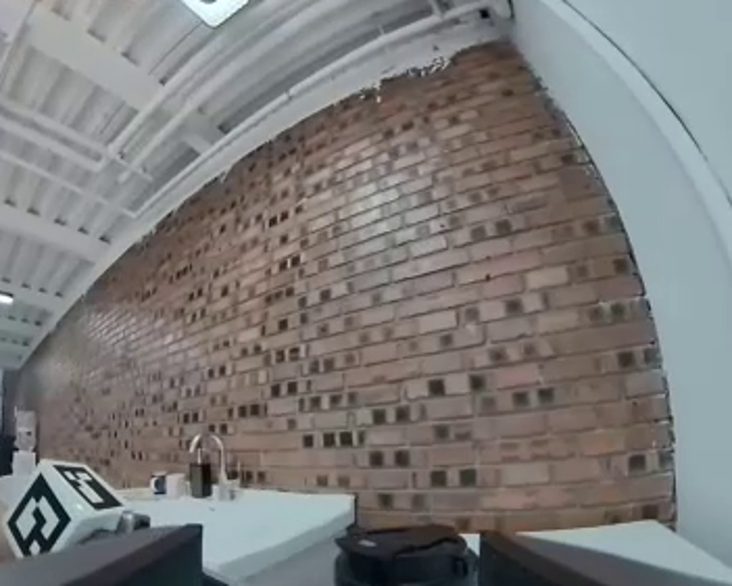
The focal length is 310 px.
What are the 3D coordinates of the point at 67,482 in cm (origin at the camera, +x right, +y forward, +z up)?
(-20.6, 13.5, -11.6)

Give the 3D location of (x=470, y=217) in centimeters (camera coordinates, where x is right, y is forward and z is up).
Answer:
(30.2, 93.5, 22.5)

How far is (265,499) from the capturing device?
0.801 metres

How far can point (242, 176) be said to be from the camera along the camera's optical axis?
62.23 inches

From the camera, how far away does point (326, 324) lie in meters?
1.020

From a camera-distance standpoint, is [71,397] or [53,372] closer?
[71,397]

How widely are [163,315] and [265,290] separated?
77.8cm

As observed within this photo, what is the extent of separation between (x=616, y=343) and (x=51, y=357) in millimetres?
4766

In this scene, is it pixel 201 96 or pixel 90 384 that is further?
pixel 90 384

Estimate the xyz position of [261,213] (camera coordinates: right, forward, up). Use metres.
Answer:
(-0.451, 1.384, 0.362)

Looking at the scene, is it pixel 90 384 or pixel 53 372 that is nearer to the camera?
pixel 90 384

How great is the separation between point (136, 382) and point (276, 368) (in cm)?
109.1

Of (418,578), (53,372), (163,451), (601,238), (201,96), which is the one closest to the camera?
(418,578)

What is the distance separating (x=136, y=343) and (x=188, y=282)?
0.576 m

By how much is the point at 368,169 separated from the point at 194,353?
1052 mm

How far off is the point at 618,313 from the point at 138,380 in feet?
6.846

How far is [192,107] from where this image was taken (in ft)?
4.777

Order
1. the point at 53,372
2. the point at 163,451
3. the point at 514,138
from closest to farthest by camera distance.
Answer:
1. the point at 514,138
2. the point at 163,451
3. the point at 53,372

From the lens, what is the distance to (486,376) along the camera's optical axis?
752 millimetres

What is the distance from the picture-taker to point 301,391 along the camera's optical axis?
3.179 ft

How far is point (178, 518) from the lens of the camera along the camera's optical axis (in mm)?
605

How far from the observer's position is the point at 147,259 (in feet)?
6.049

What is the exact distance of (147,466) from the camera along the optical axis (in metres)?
1.220
